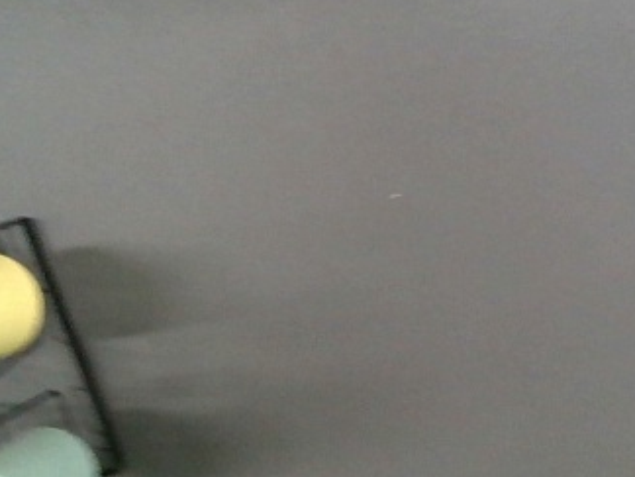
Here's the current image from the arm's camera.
Let me check the distance from the holder @ (53, 289) to pixel (567, 48). Answer in centimetres.
Answer:
44.3 centimetres
Please tell me whether the holder @ (53, 289) or pixel (567, 48) is farther from the camera.
Answer:
The holder @ (53, 289)
Where along the depth axis is pixel (620, 4), counting from the camera in centimetres?
Answer:
52.4 centimetres
Distance of pixel (95, 230) relative to pixel (581, 360) in centimetres?
Answer:
39.9 centimetres
